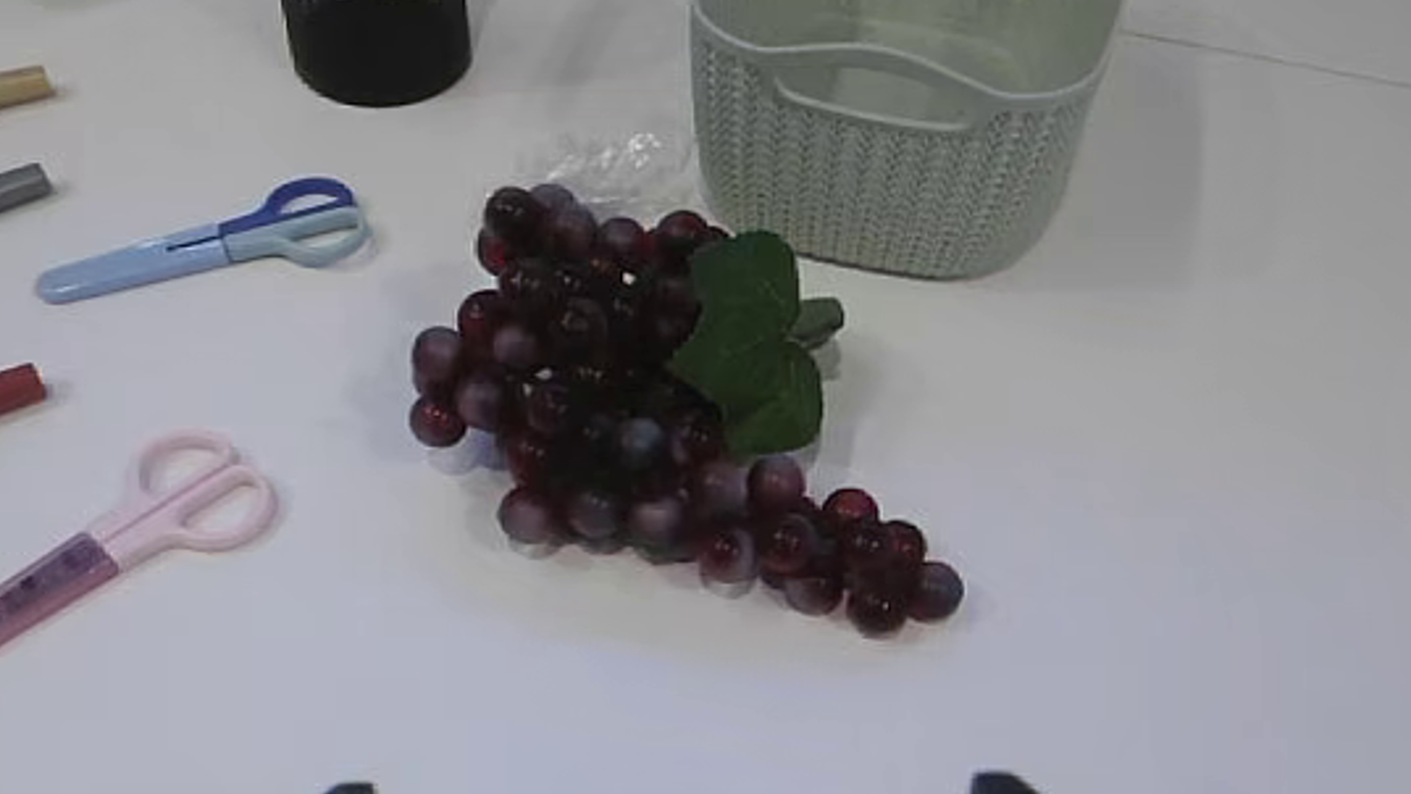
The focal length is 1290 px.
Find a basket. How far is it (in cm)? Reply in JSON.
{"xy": [821, 145], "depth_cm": 46.5}
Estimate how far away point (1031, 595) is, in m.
0.415
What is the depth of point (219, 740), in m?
0.372
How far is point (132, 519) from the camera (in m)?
0.414
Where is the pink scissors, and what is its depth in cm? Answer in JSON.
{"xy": [151, 527], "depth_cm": 41.2}
